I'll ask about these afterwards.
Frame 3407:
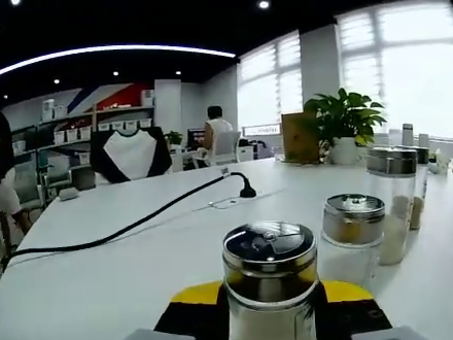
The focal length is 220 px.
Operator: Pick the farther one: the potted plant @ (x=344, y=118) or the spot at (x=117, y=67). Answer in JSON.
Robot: {"result": "spot at (x=117, y=67)"}
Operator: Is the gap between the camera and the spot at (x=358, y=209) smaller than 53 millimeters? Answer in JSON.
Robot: {"result": false}
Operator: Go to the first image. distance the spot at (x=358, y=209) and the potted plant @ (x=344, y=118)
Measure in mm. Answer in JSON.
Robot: {"result_mm": 865}
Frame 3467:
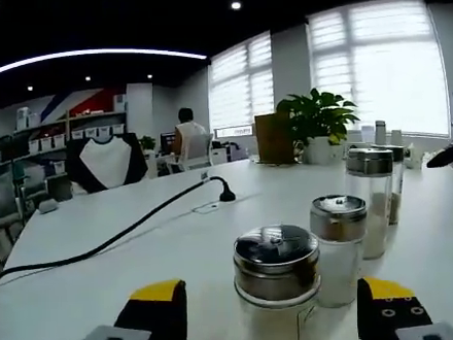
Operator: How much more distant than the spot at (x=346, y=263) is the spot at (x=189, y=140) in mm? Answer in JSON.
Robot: {"result_mm": 2390}
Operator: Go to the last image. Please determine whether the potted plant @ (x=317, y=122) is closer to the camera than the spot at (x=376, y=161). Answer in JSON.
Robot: {"result": false}
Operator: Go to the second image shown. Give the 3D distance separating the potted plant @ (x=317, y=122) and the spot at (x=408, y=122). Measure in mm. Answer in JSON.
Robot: {"result_mm": 1732}
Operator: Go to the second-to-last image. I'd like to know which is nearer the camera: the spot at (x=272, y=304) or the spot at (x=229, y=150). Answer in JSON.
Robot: {"result": "spot at (x=272, y=304)"}
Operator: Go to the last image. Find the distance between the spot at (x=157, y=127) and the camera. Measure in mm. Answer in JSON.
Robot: {"result_mm": 5042}
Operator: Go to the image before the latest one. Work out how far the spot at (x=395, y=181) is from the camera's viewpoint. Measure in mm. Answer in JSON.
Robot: {"result_mm": 148}
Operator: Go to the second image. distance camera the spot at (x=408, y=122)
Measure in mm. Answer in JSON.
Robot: {"result_mm": 1683}
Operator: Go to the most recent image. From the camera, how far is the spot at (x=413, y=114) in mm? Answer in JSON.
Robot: {"result_mm": 1619}
